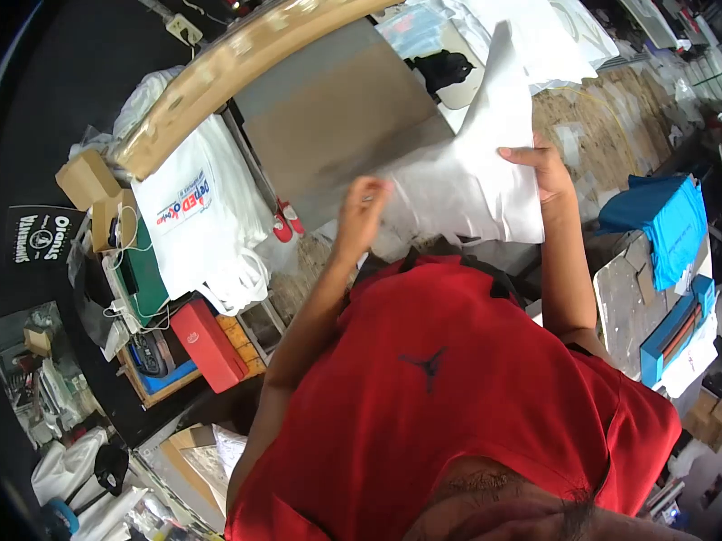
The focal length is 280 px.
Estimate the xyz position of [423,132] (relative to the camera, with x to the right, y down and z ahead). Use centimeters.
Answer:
(11.9, -26.7, 48.4)

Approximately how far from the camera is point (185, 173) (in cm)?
64.0

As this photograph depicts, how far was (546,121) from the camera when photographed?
1178 mm

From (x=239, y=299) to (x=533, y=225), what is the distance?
0.681 m

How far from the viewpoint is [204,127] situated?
550mm

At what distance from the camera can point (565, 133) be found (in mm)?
1164

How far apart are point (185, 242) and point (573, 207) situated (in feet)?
2.660

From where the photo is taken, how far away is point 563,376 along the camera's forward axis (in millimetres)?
172

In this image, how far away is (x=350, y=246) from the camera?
15.44 inches

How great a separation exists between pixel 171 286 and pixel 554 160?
845 millimetres

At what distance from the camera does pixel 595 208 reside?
119.7 cm

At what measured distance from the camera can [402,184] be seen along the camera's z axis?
16.62 inches

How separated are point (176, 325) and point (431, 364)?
1.183m

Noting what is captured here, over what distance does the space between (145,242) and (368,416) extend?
96.2cm

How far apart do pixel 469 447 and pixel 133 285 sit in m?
1.124

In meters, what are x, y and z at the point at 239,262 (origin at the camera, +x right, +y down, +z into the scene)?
(-0.296, -0.018, 0.632)

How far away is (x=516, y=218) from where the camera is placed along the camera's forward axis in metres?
0.339

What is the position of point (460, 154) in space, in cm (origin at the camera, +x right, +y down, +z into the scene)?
(12.0, -14.1, 30.5)
